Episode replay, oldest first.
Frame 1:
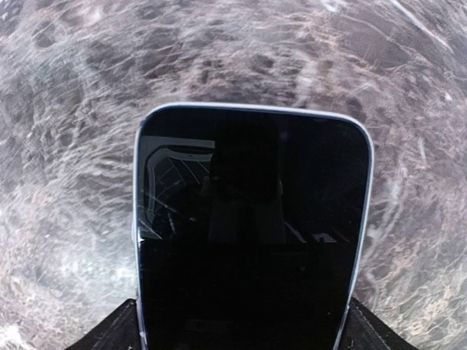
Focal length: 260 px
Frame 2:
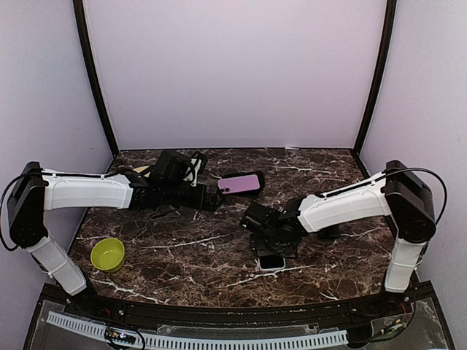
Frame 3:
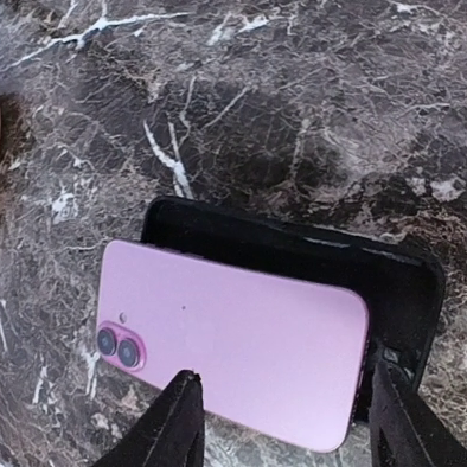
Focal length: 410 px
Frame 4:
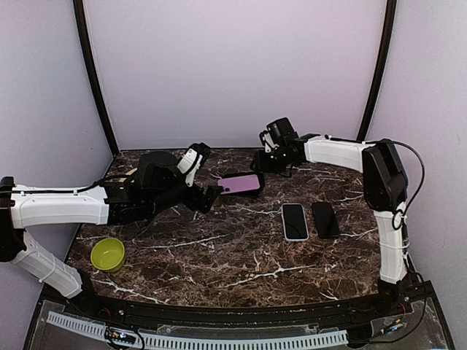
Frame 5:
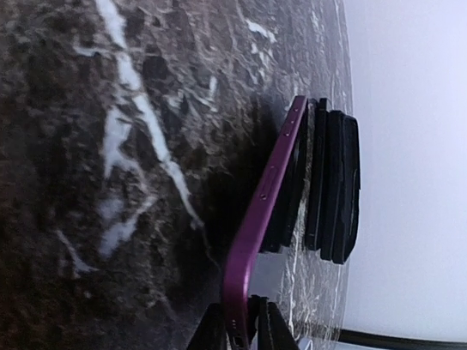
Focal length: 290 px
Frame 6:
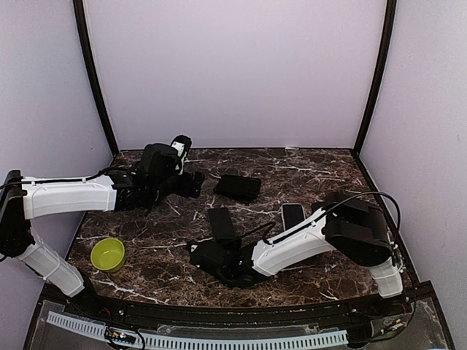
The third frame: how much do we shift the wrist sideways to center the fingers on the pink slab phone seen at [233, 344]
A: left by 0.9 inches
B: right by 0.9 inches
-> A: left by 0.9 inches
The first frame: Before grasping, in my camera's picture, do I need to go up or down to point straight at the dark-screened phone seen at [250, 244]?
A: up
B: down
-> A: up
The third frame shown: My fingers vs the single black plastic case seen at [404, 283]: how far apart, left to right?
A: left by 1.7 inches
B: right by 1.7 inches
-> B: right by 1.7 inches
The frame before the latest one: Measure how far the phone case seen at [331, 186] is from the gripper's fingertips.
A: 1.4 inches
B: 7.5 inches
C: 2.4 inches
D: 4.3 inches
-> B: 7.5 inches
